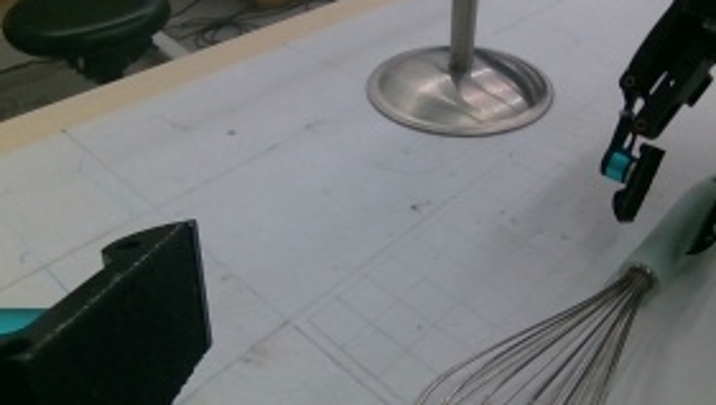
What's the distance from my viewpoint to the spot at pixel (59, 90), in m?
1.885 metres.

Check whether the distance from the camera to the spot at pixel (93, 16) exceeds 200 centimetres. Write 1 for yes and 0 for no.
0

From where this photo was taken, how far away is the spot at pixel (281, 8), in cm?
231.9 centimetres.

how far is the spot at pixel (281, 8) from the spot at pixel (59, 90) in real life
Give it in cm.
88.9 centimetres.

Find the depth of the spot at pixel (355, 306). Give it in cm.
27.9 centimetres.

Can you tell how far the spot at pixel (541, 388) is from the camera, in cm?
23.5 centimetres.

